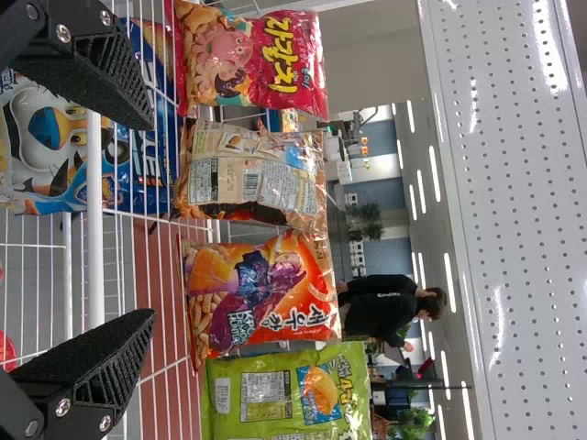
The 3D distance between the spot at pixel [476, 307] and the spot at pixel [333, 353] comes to eight inches.
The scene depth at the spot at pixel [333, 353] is nineteen inches.
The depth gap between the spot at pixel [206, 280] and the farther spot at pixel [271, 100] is three inches.
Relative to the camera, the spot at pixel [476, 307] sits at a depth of nineteen inches.
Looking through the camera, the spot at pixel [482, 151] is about nineteen inches away.
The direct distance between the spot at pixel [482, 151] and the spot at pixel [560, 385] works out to twelve inches.
